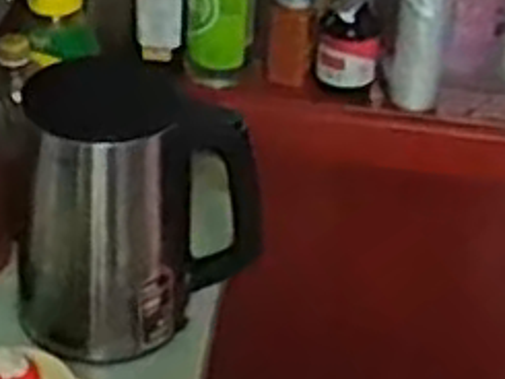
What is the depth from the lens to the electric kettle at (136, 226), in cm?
101.7
